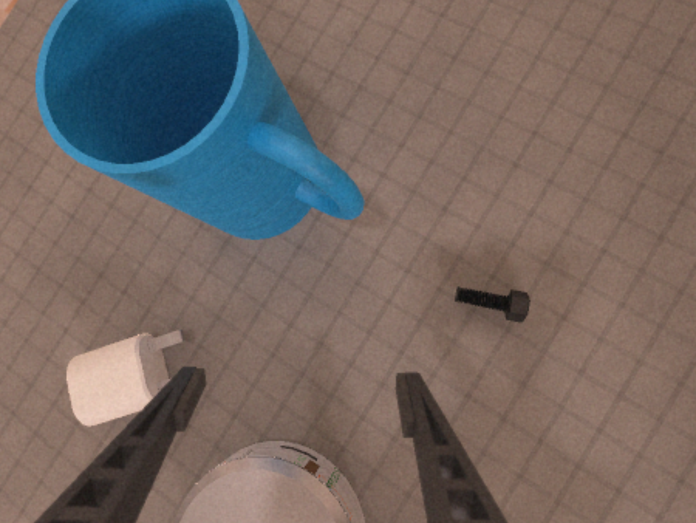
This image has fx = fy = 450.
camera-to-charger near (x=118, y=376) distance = 8.5 inches
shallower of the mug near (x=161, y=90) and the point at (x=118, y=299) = the mug near (x=161, y=90)
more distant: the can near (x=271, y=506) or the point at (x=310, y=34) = the point at (x=310, y=34)
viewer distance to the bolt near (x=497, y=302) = 8.3 inches
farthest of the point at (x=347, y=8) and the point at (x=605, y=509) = the point at (x=347, y=8)
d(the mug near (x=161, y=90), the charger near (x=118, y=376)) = 5.4 inches
